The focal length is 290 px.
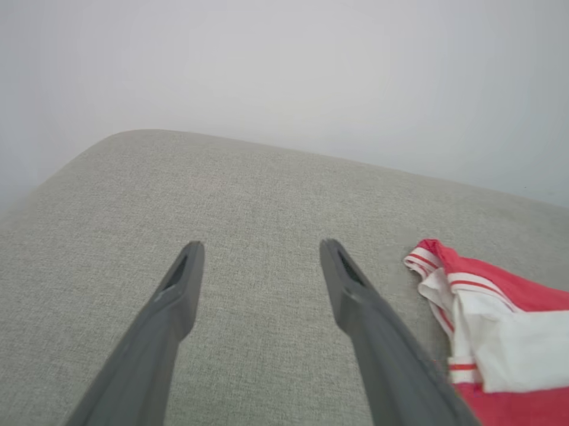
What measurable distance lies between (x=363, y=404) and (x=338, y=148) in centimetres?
51.4

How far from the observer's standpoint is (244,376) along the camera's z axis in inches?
7.32

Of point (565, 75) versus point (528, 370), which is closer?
point (528, 370)

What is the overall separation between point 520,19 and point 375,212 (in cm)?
44.8

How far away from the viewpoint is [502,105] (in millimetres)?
562

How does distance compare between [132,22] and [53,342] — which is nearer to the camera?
[53,342]

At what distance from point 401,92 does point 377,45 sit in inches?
3.90

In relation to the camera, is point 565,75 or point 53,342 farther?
point 565,75

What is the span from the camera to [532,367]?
18.9 centimetres

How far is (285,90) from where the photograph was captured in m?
0.559

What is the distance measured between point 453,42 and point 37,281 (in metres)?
0.661

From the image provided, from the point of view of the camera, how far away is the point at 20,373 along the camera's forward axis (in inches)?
6.43

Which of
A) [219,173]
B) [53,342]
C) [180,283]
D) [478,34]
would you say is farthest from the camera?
[478,34]

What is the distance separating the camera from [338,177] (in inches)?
15.55

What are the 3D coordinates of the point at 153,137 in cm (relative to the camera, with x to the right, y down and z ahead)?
(-20.7, -12.0, 44.1)

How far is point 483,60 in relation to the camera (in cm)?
51.5

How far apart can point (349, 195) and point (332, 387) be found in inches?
8.66

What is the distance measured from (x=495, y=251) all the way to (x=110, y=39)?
688 mm

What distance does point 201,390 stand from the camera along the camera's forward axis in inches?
6.93

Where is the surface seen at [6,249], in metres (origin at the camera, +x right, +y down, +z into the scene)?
(-0.243, 0.032, 0.231)

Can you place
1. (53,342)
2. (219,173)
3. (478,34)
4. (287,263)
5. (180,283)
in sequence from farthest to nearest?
(478,34), (219,173), (287,263), (53,342), (180,283)

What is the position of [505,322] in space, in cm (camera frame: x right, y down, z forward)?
(14.9, 7.4, 20.3)

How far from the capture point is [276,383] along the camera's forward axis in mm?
186
